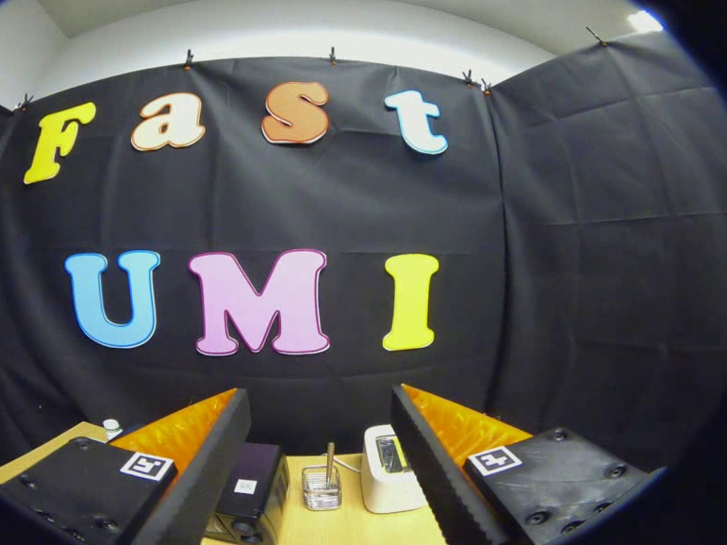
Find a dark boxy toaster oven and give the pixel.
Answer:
[250,492]

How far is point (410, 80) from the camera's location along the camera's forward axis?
0.890 metres

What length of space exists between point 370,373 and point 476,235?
0.582 meters

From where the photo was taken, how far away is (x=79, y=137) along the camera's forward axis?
61.3 centimetres

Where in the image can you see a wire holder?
(322, 487)

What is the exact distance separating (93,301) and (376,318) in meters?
0.866

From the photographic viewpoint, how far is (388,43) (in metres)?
0.886

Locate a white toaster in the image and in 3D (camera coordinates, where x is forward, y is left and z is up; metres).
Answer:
[388,468], at (0.427, -0.056, -0.383)

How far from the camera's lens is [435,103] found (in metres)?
0.907

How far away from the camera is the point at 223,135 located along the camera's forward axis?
2.429 ft

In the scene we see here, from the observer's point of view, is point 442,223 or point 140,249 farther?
point 442,223

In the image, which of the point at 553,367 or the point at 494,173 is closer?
the point at 553,367

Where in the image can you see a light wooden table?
(361, 541)

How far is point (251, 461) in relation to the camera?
405 mm

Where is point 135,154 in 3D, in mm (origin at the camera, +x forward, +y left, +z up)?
(686, 684, 416)

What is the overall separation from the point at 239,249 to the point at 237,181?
0.714ft

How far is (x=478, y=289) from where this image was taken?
36.81 inches

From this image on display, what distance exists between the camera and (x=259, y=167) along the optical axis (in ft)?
2.541

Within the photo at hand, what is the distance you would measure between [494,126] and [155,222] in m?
1.184

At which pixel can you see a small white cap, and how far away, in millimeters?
(112, 426), 416 millimeters

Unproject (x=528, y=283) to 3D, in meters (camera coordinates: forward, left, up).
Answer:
(0.878, -0.523, -0.043)

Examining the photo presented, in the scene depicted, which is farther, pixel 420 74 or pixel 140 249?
pixel 420 74
